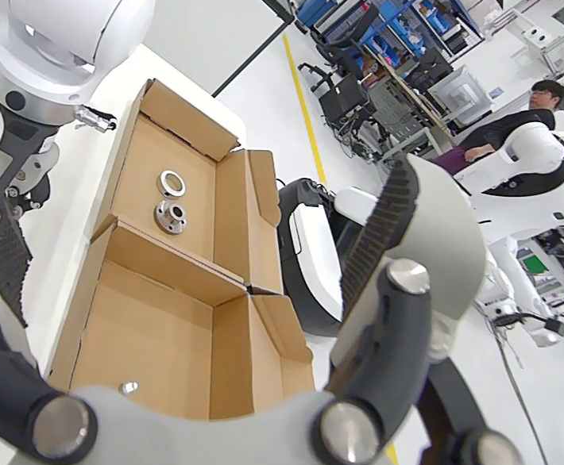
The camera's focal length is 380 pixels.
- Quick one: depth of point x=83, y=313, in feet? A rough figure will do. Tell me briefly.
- The depth of point x=83, y=313 is 1 ft.
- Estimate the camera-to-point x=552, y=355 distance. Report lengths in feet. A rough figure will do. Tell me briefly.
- Point x=552, y=355 has a depth from the camera of 17 ft.
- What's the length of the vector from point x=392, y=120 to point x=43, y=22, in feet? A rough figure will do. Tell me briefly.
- distance from point x=392, y=120 to point x=43, y=22 is roughly 15 ft
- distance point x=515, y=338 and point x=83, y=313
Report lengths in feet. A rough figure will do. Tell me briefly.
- Going straight from point x=515, y=338 to point x=83, y=313 covers 17 ft.
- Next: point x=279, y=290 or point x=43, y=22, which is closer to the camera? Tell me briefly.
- From the camera's viewpoint, the closer of point x=279, y=290 and point x=43, y=22 is point x=43, y=22.
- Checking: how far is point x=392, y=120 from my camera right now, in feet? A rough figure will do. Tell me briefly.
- From the lens, point x=392, y=120 is about 15 ft away.
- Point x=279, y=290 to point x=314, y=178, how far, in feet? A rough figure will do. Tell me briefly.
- distance from point x=279, y=290 to point x=314, y=178 is roughly 8 ft
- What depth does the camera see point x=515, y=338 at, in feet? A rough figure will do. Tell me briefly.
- The range from the camera to point x=515, y=338 is 16 ft.
